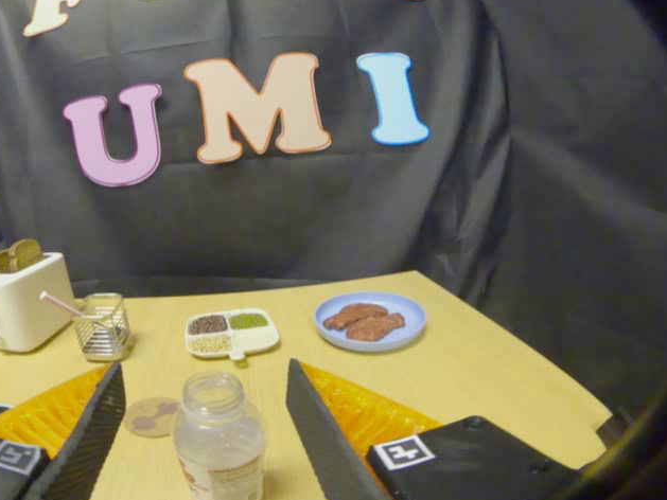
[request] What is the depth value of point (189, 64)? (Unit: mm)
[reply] 742 mm
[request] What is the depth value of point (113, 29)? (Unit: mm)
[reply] 658 mm
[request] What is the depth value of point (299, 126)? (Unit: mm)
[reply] 844 mm
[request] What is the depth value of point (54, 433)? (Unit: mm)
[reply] 65 mm
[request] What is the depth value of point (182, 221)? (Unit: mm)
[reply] 857 mm
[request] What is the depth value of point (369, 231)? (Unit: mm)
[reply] 934 mm
